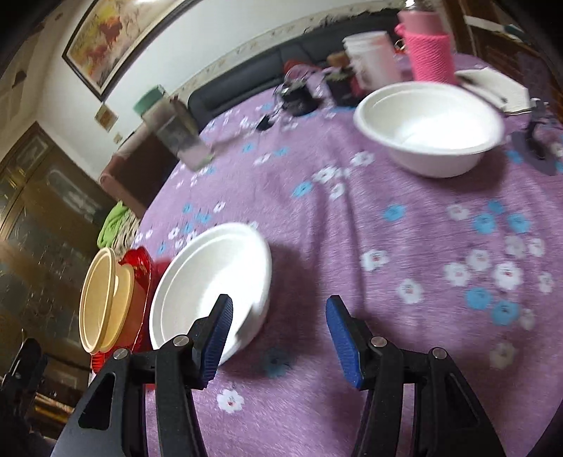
Of the two, the spot at 353,218 and the spot at 331,108, the one nearest the camera is the spot at 353,218.
The picture puts the spot at 423,332 at a depth of 4.2in.
Along the camera's viewing axis, the spot at 198,357 is 2.8in out.
